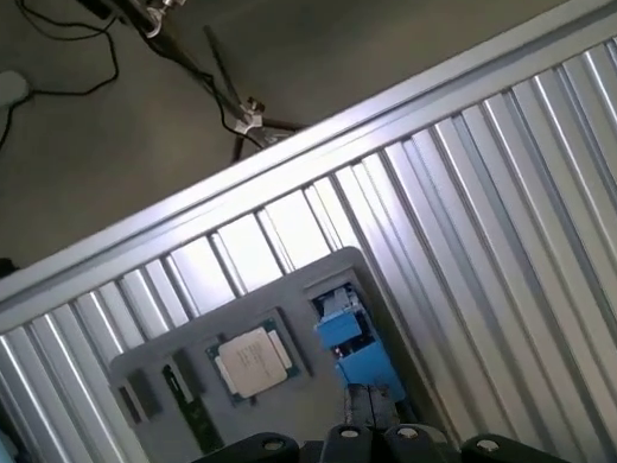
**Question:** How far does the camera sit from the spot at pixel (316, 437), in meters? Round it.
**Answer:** ~0.34 meters.

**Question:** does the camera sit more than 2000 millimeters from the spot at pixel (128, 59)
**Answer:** No.

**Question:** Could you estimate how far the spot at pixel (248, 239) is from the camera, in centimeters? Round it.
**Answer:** ~35 centimeters.

